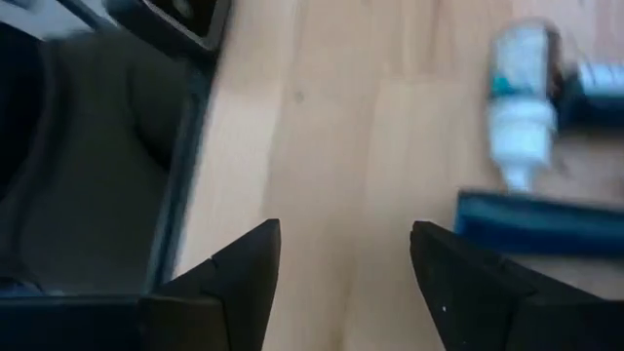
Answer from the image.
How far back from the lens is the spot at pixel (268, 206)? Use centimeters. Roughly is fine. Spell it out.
fourteen centimetres

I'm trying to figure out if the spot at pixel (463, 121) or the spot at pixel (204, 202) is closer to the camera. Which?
the spot at pixel (463, 121)

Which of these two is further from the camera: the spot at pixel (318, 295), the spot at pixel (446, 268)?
the spot at pixel (318, 295)

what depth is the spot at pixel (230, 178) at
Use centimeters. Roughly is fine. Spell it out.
fifteen centimetres

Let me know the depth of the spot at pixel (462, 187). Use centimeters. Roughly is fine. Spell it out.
eleven centimetres

